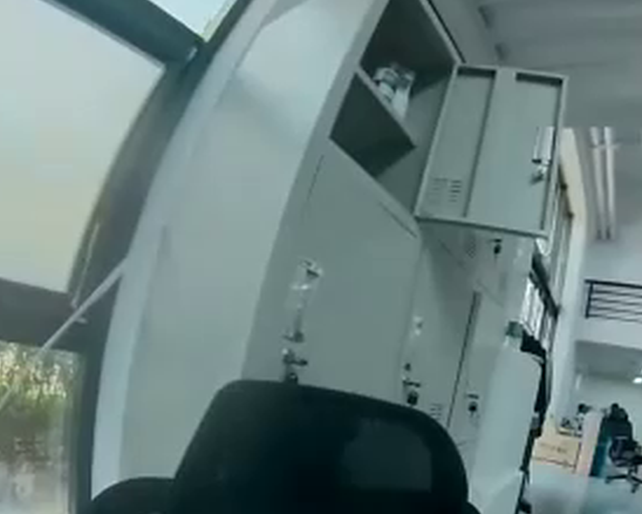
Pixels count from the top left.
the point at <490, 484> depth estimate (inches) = 38.8
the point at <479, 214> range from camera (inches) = 26.2
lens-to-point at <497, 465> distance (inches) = 42.1
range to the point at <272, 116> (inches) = 25.2
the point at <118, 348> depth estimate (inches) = 33.2
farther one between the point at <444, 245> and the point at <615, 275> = point at <615, 275>
